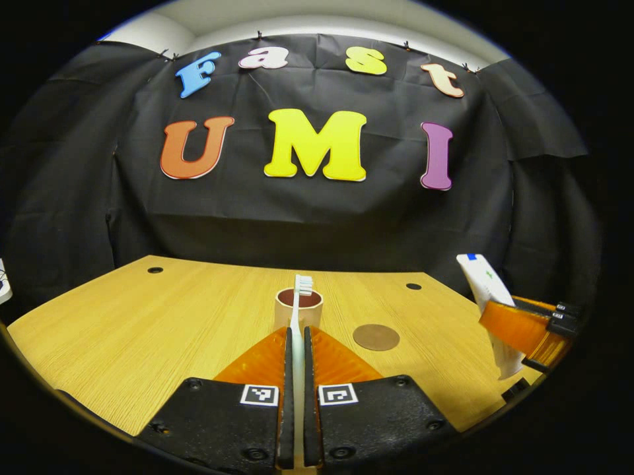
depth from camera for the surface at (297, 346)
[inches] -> roughly 4.5in
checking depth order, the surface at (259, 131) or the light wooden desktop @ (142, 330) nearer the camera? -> the light wooden desktop @ (142, 330)
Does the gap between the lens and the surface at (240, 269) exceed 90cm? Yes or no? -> no
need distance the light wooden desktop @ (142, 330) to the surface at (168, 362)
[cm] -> roughly 10.5cm
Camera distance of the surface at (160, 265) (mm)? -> roughly 551mm
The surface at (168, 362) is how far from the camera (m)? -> roughly 0.190m
